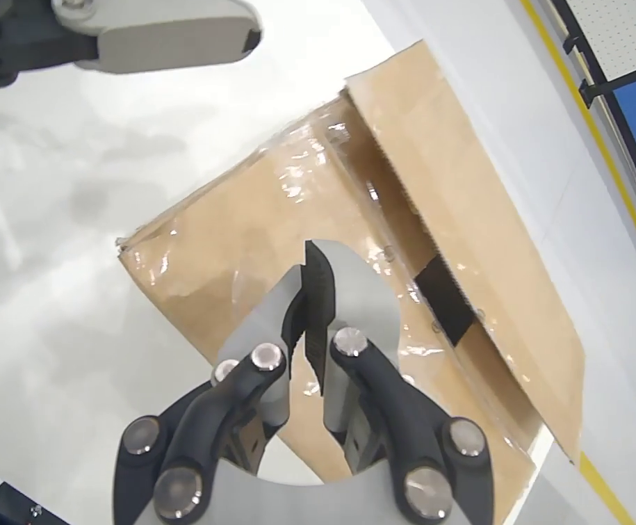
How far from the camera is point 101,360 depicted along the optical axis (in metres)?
0.283

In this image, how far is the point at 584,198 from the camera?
1.863 meters

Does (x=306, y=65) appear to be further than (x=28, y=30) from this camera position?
Yes

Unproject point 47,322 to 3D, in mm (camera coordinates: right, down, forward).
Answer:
(-218, 49, 266)

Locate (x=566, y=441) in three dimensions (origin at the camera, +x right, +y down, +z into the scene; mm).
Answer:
(184, 134, 250)

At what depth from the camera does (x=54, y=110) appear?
0.273m

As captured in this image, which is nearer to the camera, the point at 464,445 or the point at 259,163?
the point at 464,445

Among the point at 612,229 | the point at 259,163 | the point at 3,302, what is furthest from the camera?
the point at 612,229

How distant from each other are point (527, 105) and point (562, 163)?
1.274 ft

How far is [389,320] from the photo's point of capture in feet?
0.317

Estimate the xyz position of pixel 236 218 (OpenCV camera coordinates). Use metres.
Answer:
(-0.043, -0.020, 0.171)

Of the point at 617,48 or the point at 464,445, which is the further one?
the point at 617,48

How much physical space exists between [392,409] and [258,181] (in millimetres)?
136

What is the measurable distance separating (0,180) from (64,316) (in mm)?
120

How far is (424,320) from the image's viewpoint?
227 millimetres

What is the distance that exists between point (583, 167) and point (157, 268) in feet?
7.936

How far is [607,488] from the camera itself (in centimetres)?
188.5

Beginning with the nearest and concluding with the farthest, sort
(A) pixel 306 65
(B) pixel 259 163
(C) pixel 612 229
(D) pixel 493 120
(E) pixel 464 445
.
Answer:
(E) pixel 464 445 → (B) pixel 259 163 → (A) pixel 306 65 → (D) pixel 493 120 → (C) pixel 612 229

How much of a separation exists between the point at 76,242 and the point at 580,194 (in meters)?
2.316

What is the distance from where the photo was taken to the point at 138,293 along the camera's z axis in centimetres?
29.7

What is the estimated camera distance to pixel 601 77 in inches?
71.42

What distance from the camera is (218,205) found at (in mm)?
168

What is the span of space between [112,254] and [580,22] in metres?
2.462
